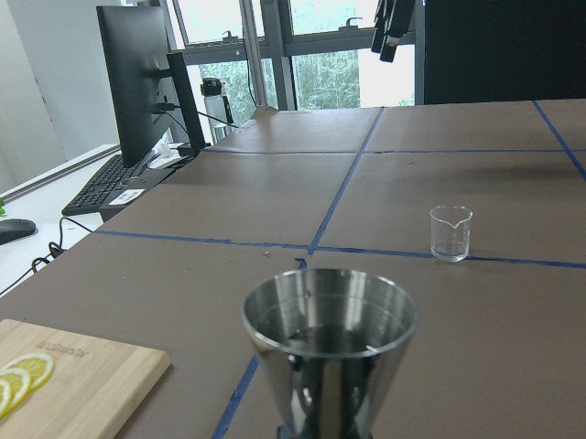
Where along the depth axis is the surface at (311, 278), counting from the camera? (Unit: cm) 21.3 centimeters.
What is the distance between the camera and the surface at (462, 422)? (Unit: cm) 34.4 centimeters.
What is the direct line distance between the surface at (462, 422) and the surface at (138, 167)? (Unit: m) 1.136 meters.
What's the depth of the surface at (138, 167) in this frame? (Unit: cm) 125.8 centimeters.
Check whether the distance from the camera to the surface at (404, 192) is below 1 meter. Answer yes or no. Yes.
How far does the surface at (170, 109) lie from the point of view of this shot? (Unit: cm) 114.3 centimeters.
